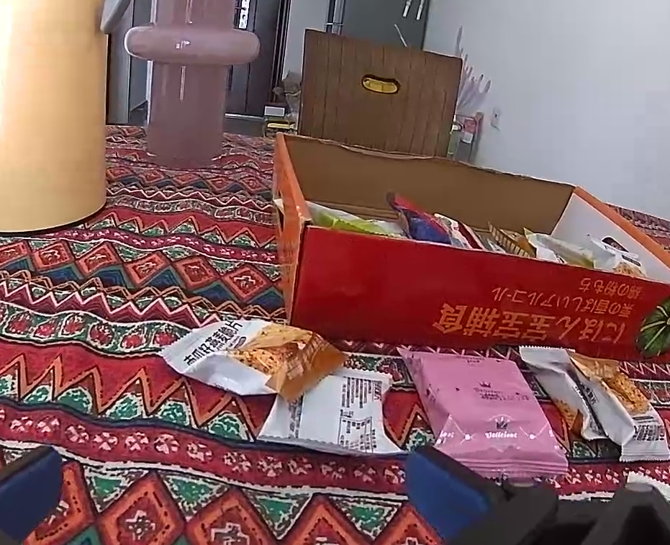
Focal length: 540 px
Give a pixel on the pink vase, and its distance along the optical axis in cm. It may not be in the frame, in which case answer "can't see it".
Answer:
column 189, row 76, 54.2 centimeters
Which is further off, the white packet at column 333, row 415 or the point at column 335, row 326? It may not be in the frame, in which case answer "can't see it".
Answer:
the point at column 335, row 326
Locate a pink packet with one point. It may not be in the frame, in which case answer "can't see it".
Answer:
column 488, row 418
